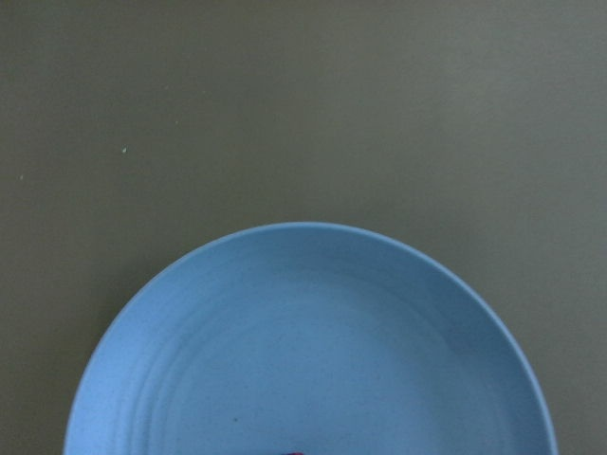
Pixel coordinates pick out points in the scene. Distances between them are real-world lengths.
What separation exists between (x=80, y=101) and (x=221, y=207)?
0.115m

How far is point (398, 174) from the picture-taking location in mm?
244

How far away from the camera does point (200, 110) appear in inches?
10.33

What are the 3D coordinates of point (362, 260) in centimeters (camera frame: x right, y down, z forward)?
(2.9, 1.7, 22.1)

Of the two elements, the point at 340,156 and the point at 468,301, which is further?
the point at 340,156

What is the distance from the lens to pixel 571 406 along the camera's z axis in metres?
0.216

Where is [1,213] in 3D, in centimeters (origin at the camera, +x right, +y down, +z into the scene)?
(-18.3, -0.7, 26.3)

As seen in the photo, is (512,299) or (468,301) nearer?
(468,301)

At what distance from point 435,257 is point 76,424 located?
201 mm

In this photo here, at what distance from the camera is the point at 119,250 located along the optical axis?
9.93 inches

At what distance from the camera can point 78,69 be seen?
0.275 metres

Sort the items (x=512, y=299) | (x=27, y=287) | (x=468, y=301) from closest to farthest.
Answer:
(x=468, y=301)
(x=512, y=299)
(x=27, y=287)

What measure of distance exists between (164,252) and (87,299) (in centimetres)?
5.1

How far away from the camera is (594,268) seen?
22.6 centimetres

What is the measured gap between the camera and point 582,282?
0.225 m

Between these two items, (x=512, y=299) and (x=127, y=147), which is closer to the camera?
(x=512, y=299)

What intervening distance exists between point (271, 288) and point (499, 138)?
0.491 ft

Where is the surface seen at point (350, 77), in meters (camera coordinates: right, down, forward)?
(0.027, -0.087, 0.257)

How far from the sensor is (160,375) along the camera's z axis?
23.0 cm

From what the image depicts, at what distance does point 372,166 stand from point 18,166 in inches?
8.43

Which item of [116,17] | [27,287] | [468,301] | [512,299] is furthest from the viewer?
[116,17]

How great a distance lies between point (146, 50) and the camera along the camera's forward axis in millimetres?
273

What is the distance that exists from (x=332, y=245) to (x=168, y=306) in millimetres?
91
